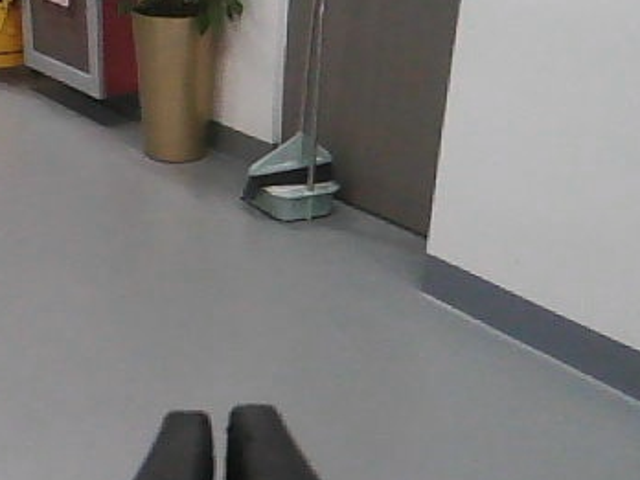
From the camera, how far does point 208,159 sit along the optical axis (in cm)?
332.2

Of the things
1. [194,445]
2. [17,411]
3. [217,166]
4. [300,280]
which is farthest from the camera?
[217,166]

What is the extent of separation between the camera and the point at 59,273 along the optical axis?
239.0cm

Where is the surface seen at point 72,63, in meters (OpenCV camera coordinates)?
(-1.010, -0.725, 3.646)

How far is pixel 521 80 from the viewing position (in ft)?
6.901

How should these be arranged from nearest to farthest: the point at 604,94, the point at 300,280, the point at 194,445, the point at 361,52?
1. the point at 194,445
2. the point at 604,94
3. the point at 300,280
4. the point at 361,52

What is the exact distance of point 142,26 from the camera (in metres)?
3.082

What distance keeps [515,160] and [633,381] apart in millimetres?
548

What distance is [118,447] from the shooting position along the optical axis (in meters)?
1.738

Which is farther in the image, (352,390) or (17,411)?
(352,390)

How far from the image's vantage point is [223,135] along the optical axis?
3.362 metres

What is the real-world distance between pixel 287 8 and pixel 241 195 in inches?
24.65

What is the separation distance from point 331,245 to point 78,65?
1551 mm

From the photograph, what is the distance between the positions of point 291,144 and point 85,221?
2.239 feet

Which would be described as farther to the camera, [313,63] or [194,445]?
[313,63]

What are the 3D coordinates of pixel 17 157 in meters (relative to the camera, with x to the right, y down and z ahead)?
(-1.087, -0.299, 3.187)

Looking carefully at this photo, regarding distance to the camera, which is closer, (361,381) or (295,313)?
(361,381)

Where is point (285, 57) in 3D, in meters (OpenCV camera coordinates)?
(-0.114, -0.605, 3.025)

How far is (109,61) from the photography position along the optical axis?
3531 millimetres

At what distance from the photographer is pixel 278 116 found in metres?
3.112

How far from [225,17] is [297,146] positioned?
573 mm

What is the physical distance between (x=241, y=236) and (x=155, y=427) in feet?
3.222

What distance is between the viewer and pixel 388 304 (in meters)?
2.396
